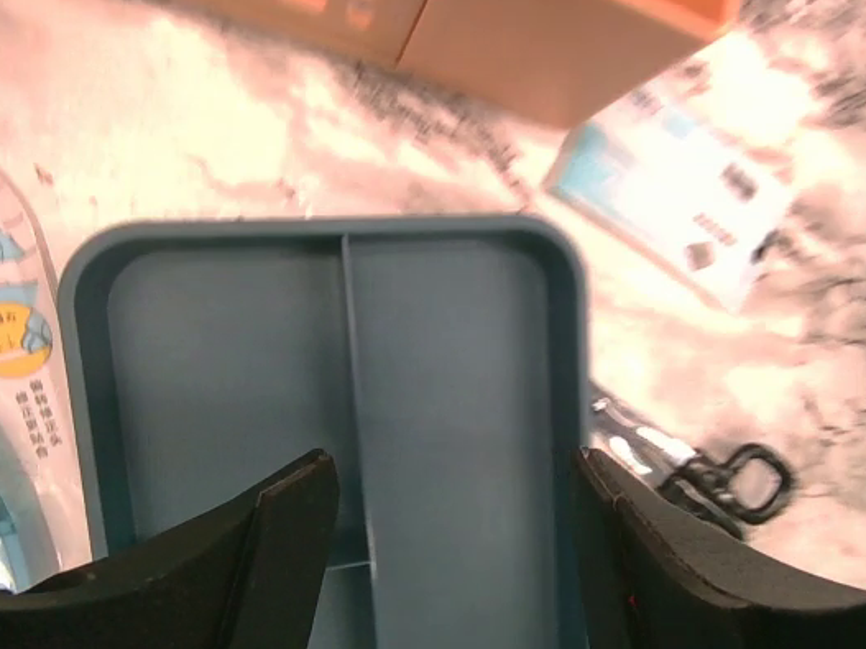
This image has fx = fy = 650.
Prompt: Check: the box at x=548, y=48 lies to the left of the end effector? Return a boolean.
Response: false

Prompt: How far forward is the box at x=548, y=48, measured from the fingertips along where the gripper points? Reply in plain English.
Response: Along the gripper's pointing direction, the box at x=548, y=48 lies ahead of the fingertips by 10.7 centimeters.

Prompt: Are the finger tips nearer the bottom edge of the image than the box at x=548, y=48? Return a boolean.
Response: True.

